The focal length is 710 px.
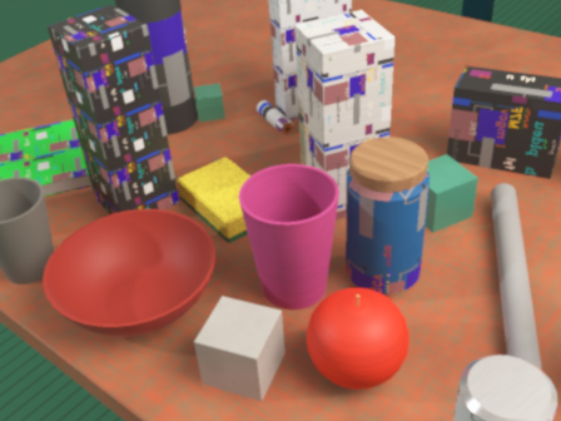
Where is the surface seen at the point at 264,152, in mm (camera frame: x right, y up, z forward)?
(-20, 70, 856)

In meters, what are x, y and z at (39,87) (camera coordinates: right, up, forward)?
(-0.357, 0.182, 1.030)

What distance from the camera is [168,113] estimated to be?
2.897 ft

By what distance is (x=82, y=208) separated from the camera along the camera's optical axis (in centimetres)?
78.8

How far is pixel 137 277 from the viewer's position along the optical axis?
68.7 cm

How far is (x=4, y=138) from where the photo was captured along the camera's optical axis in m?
0.887

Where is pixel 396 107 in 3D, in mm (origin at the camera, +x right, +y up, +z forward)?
(147, 132, 920)

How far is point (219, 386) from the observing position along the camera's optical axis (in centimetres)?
57.7

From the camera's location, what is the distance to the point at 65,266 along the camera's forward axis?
661 millimetres

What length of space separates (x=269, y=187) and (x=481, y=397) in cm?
29.5

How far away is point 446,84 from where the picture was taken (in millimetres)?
958

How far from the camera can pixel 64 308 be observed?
620mm

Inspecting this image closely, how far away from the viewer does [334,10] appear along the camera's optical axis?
0.847m
